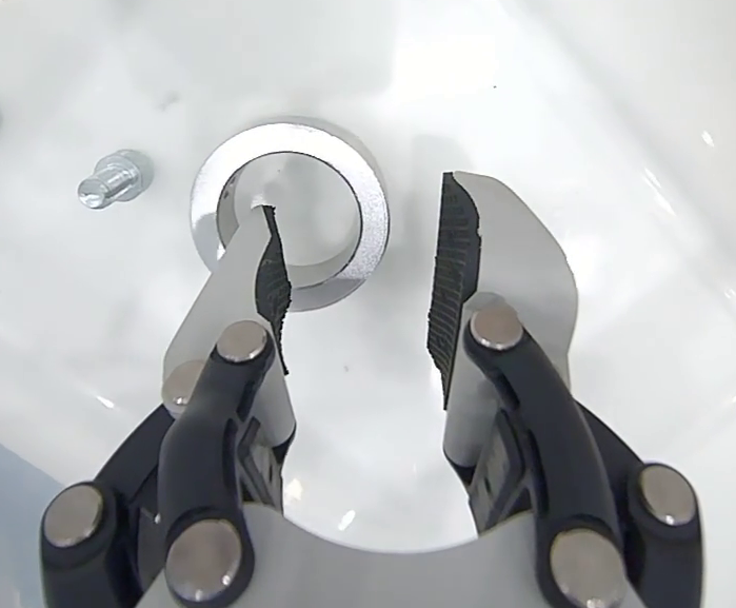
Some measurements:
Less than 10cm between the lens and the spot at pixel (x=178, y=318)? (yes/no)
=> no
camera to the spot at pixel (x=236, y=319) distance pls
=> 9.8cm
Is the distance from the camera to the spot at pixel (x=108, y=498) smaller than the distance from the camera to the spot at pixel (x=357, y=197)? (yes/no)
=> yes
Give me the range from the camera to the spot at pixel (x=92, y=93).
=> 12.8cm
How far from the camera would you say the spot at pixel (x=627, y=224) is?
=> 14.6cm
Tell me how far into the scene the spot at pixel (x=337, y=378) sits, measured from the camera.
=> 17.1cm
